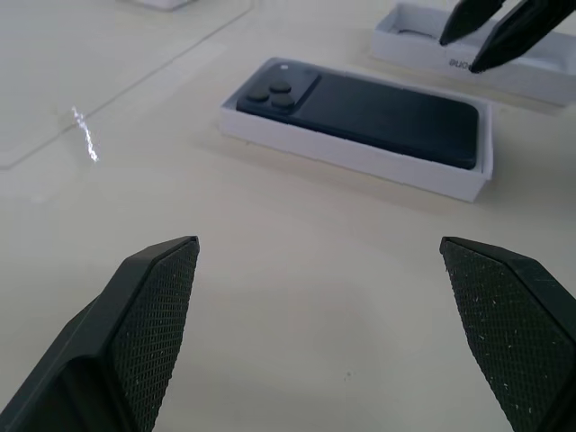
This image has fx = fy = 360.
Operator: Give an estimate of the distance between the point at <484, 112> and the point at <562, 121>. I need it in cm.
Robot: 8.5
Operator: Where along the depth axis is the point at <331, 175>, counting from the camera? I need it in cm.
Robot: 22.8
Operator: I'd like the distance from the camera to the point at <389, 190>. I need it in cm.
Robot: 22.0
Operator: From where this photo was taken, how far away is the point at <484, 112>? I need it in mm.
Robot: 254
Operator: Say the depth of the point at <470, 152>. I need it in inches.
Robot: 8.3
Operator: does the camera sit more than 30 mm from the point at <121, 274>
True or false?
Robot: true
